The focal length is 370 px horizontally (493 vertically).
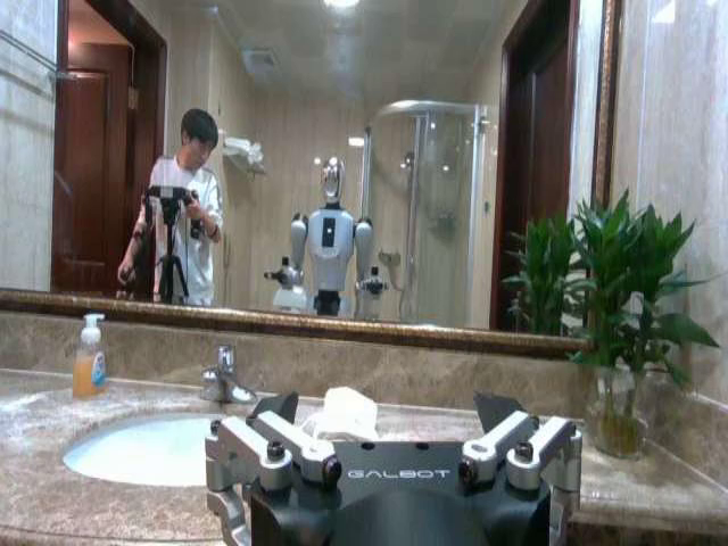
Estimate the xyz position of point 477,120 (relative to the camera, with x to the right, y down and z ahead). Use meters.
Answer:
(0.835, -0.894, 2.774)

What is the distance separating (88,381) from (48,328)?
0.274 meters

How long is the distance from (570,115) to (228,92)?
2.449 m

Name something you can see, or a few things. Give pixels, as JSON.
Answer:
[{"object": "mirror", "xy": [341, 171]}]

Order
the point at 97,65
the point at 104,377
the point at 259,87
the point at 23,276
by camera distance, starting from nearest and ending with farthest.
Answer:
the point at 104,377, the point at 23,276, the point at 97,65, the point at 259,87

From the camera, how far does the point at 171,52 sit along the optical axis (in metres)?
2.552

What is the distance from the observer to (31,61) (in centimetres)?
159.7

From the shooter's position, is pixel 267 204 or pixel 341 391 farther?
pixel 267 204

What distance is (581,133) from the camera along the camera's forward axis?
141.7cm

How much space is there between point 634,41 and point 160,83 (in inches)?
103.98

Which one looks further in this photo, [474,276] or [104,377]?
[474,276]

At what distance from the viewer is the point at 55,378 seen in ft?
3.504

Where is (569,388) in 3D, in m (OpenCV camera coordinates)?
(0.593, 0.245, 1.066)

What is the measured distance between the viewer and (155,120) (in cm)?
246.0

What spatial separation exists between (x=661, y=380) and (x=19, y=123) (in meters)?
2.414

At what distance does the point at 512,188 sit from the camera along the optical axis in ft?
7.140

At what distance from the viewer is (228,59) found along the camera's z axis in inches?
111.92

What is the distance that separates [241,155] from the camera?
279.8 cm
